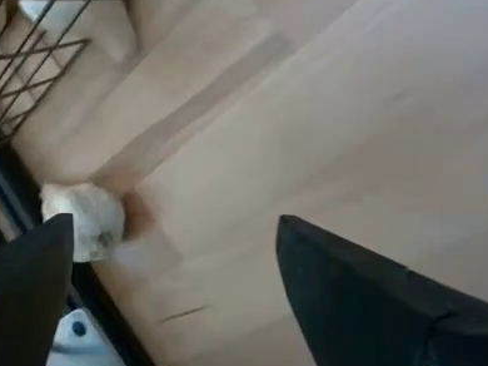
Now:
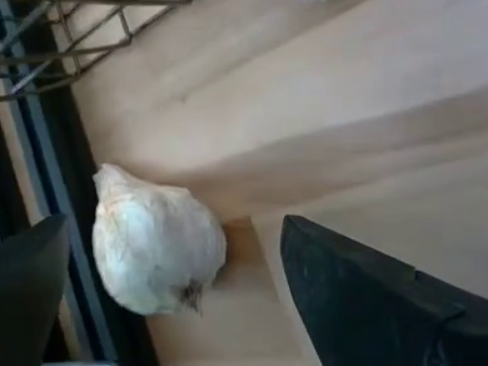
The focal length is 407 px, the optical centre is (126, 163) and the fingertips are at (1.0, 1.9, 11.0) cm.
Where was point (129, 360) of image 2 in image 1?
[91, 301]
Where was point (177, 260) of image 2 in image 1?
[89, 221]
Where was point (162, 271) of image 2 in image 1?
[82, 229]
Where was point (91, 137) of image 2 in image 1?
[32, 169]
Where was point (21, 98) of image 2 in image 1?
out of view
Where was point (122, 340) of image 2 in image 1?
[82, 288]
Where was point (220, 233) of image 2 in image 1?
[119, 203]
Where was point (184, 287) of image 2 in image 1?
[98, 235]
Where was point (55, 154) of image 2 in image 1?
[11, 188]
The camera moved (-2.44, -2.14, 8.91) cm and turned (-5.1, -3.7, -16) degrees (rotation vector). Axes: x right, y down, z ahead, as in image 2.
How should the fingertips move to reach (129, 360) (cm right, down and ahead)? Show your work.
In image 1: (91, 301)
Lens distortion: small
Corrected for the turn = (91, 301) rotated by (5.1, 3.7, 16) degrees = (87, 251)
Shift in y = 251 - 360 = -109 px
Pixels from centre = 251 - 163 = 88 px
Depth = (focal length * move down - pixels from centre * move ahead) / shift = (407 * (-2.14) - 88 * 8.91) / (-109) = (-870.98 - 784.08) / (-109) = -1655.06 / (-109) = 15.2 cm
Right of the camera = (x - centre x) * depth / focal length = (129 - 126) * 15.2 / 407 = 0.1 cm
Down from the camera = (y - centre y) * depth / focal length = (360 - 163) * 15.2 / 407 = 7.4 cm
Offset = (right, down, depth) - fingertips = (0.1, 7.4, 15.2) - (1.0, 1.9, 11.0) = (-0.9, 5.5, 4.2) cm
Between the fingers? no
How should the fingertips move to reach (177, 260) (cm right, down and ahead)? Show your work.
In image 1: (89, 221)
Lens distortion: small
Corrected for the turn = (89, 221) rotated by (5.1, 3.7, 16) degrees = (106, 176)
Shift in y = 176 - 260 = -84 px
Pixels from centre = 176 - 163 = 13 px
Depth = (focal length * move down - pixels from centre * move ahead) / shift = (407 * (-2.14) - 13 * 8.91) / (-84) = (-870.98 - 115.83) / (-84) = -986.81 / (-84) = 11.7 cm
Right of the camera = (x - centre x) * depth / focal length = (177 - 126) * 11.7 / 407 = 1.5 cm
Down from the camera = (y - centre y) * depth / focal length = (260 - 163) * 11.7 / 407 = 2.8 cm
Offset = (right, down, depth) - fingertips = (1.5, 2.8, 11.7) - (1.0, 1.9, 11.0) = (0.5, 0.9, 0.7) cm
Between the fingers? maybe
